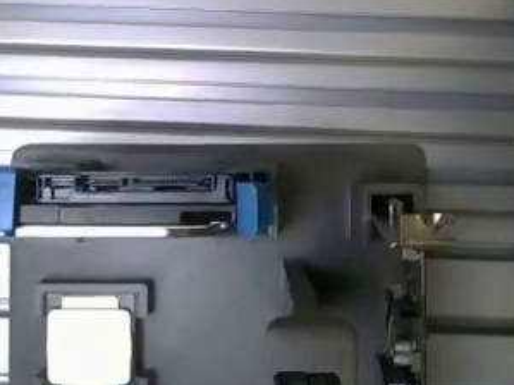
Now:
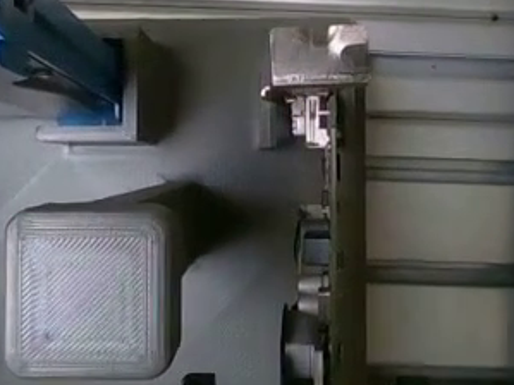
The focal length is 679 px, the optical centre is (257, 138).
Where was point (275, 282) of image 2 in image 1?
[367, 335]
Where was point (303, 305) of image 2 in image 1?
[398, 359]
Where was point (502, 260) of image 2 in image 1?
out of view
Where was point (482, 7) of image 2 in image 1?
[508, 133]
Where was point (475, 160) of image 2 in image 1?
[503, 244]
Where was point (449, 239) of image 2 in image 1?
[485, 301]
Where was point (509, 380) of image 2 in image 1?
out of view
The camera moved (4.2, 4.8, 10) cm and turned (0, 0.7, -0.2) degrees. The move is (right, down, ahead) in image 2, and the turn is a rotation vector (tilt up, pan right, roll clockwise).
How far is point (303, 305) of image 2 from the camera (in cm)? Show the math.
Same point in image 1: (398, 359)
Lens distortion: small
Corrected for the turn = (398, 359) rotated by (0, -0.7, 0.2) degrees = (389, 359)
Parallax in x = 389 - 303 = 86 px
Pixels from centre = 389 - 257 = 132 px
Depth = (focal length * move right - pixels from centre * move ahead) / parallax = (679 * 4.2 - 132 * 10) / 86 = (2851.8 - 1320) / 86 = 1531.8 / 86 = 17.8 cm
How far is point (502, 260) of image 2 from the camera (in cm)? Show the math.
Same point in image 1: out of view, so can't triangulate
Depth ~ 25.5 cm
